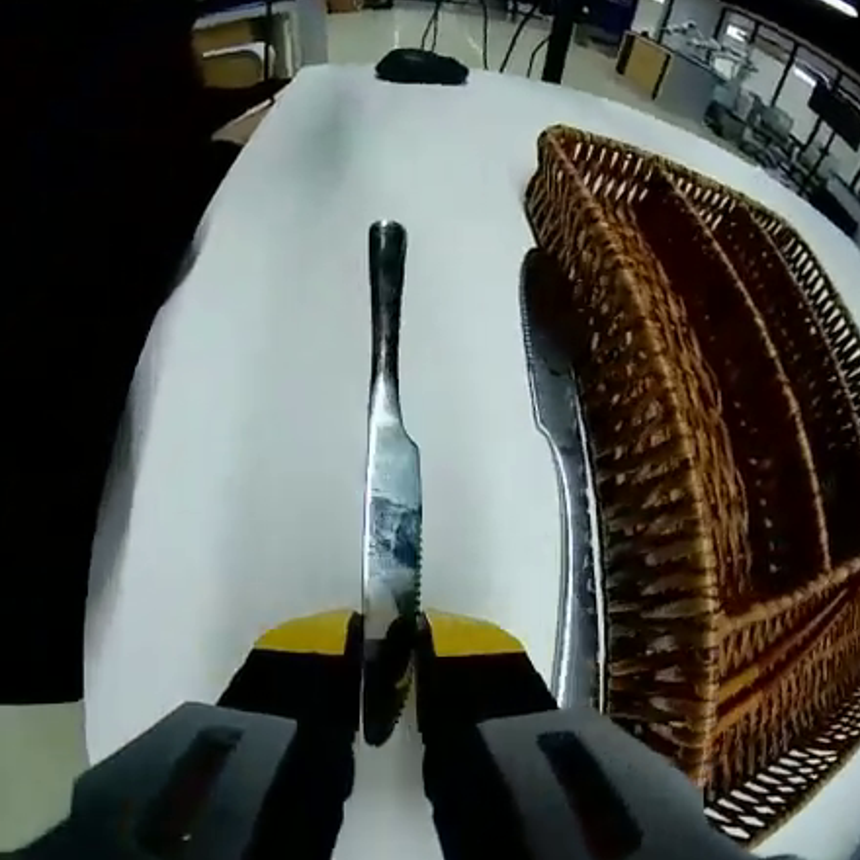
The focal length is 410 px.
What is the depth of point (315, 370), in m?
0.164
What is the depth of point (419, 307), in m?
0.178
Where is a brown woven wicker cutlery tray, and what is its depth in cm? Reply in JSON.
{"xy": [731, 425], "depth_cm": 14.3}
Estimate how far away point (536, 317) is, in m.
0.174
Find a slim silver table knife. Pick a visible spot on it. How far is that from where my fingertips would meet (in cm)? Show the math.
Where the fingertips would meet: pixel (415, 599), depth ≈ 12.8 cm
Slim silver table knife: pixel (389, 462), depth ≈ 14.5 cm
Ahead = object depth − fingertip depth = 14.5 − 12.8 = 1.7 cm
Right of the fingertips ≈ -0.8 cm
Down from the fingertips ≈ -4.4 cm
Distance = √(ahead² + right² + down²) = √(1.7² + (-0.8)² + (-4.4)²) = 4.8 cm
